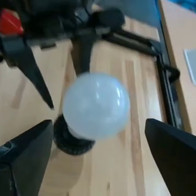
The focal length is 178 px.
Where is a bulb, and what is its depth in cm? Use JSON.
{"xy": [95, 106], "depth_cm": 13.5}
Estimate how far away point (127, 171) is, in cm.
42.9
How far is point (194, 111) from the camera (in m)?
0.61
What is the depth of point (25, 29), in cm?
19.8
